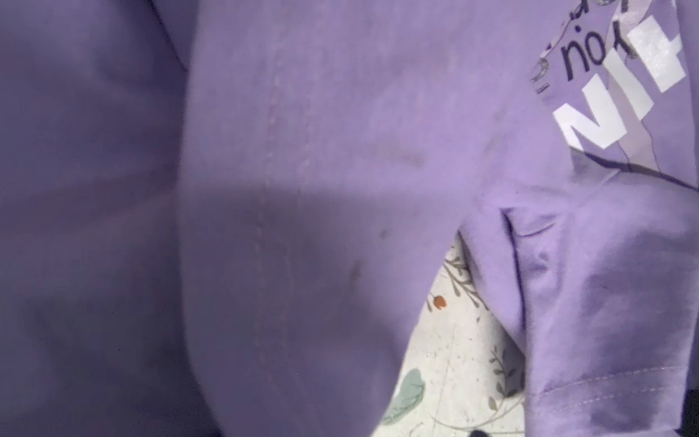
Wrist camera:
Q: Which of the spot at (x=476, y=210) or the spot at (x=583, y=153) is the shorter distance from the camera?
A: The spot at (x=476, y=210)
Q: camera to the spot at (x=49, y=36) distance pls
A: 89 mm
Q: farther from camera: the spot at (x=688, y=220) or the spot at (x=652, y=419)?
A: The spot at (x=688, y=220)
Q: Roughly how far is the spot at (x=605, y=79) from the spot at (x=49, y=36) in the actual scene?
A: 204 mm
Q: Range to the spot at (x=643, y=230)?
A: 178 mm
